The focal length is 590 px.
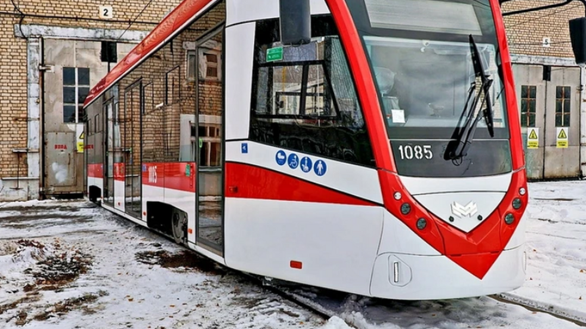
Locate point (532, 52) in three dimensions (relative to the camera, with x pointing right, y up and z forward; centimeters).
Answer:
(836, 391, 2081)

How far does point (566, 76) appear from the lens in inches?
836

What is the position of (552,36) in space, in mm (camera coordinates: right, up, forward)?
(9226, 4555, 21206)

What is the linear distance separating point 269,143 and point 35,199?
507 inches

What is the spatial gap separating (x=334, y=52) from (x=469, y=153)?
4.22 ft

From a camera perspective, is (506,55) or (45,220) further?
(45,220)

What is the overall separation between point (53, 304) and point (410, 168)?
3.34 metres

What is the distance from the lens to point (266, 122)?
500 centimetres

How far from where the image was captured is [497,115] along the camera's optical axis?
4752mm

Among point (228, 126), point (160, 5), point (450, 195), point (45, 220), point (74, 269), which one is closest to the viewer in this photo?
point (450, 195)

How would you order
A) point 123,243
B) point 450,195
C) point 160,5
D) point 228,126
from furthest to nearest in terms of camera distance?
point 160,5, point 123,243, point 228,126, point 450,195

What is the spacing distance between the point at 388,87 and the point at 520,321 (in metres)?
2.05

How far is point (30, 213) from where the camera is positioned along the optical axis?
13.3 meters

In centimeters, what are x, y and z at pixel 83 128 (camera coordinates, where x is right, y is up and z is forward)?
(-565, 98, 1564)

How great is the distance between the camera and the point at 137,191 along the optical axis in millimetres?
8979

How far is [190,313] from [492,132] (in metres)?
2.86

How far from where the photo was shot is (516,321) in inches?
179

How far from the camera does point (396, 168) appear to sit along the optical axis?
4.23 meters

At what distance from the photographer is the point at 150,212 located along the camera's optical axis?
27.2 feet

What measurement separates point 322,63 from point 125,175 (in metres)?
6.00

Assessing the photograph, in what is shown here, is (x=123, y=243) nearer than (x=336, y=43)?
No

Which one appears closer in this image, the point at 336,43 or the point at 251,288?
the point at 336,43

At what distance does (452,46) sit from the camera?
4.70 meters
